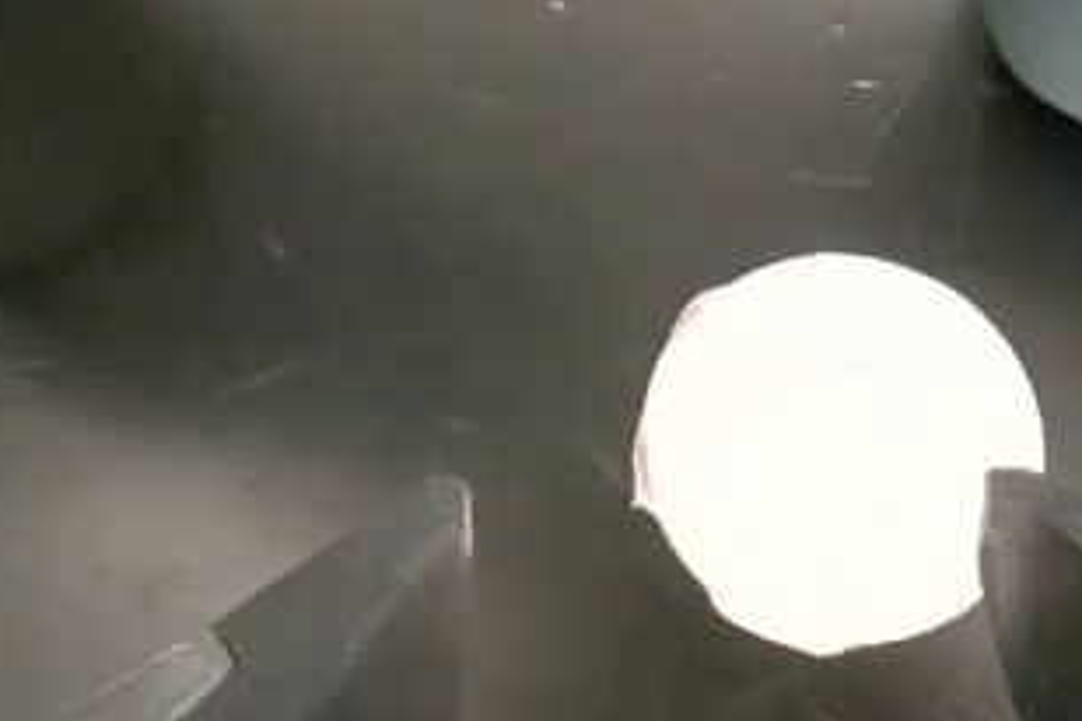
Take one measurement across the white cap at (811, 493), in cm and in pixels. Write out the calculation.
True size: about 4.6 cm
Edges: (747, 631), (916, 274)
Size in pixels = sqrt((916 - 747)^2 + (631 - 274)^2) = 395 px
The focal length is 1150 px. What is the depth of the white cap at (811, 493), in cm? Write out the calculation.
Depth = focal length * true size / size in pixels = 1150 * 4.6 / 395 = 13.4 cm
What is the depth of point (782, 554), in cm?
12.8
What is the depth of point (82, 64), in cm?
16.9
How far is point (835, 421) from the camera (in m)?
0.13
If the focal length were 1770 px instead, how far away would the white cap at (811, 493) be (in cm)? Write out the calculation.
Depth = focal length * true size / size in pixels = 1770 * 4.6 / 395 = 20.6 cm
